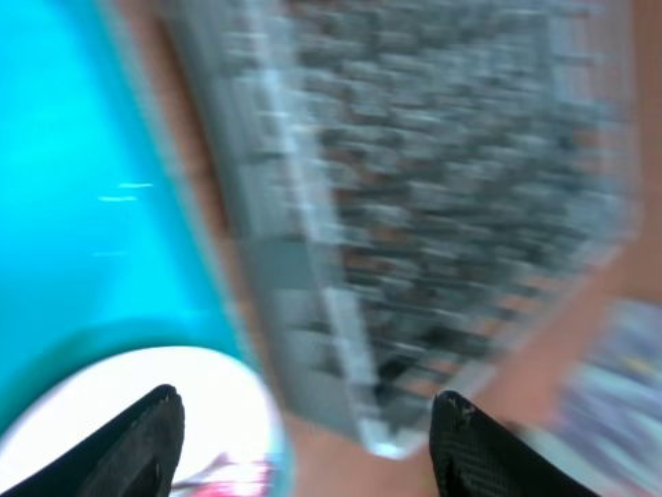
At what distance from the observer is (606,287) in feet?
2.74

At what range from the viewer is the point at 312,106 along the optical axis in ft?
1.17

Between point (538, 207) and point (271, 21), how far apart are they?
44.7cm

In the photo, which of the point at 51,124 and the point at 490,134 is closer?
the point at 51,124

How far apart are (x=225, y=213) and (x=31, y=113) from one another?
0.13 metres

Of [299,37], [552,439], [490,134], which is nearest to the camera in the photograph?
[299,37]

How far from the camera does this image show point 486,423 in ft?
0.25

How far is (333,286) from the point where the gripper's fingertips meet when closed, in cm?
17.3

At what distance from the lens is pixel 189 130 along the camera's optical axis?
0.30 meters

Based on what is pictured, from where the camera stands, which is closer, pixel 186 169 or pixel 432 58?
pixel 186 169

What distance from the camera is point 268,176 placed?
273mm

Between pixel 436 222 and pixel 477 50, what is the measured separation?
191 millimetres

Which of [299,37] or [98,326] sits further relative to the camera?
[299,37]

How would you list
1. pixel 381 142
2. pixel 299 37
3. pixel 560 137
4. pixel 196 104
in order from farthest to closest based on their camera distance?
1. pixel 560 137
2. pixel 381 142
3. pixel 299 37
4. pixel 196 104

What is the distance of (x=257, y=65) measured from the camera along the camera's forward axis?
24.6 cm

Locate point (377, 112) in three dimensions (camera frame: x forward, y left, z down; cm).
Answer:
(40.4, -4.1, -12.2)

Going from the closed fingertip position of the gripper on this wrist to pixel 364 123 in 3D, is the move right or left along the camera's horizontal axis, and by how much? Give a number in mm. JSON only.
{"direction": "right", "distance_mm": 35}

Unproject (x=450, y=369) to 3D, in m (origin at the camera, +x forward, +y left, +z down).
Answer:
(0.383, -0.100, 0.102)

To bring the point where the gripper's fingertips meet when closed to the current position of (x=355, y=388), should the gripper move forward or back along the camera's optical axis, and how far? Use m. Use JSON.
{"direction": "forward", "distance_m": 0.194}

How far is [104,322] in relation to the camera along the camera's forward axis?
0.27 metres

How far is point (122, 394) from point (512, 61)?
517 millimetres

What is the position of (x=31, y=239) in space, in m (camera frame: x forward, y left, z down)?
(0.242, 0.169, -0.005)

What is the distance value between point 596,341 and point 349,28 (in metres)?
0.73

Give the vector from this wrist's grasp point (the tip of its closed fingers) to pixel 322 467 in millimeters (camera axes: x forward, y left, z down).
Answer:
(307, 3, 163)

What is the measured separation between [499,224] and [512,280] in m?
0.07

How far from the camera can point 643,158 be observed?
758mm

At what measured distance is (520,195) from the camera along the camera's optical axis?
553 mm
